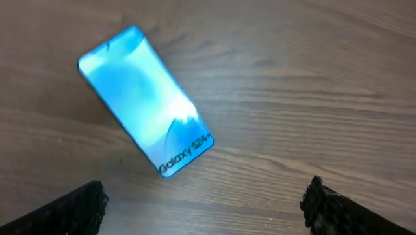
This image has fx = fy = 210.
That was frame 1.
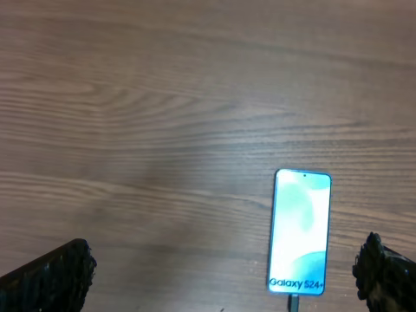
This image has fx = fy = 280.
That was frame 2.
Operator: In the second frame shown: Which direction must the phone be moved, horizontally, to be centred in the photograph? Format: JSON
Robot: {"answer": "left"}
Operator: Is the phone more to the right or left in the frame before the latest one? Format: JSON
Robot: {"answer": "left"}
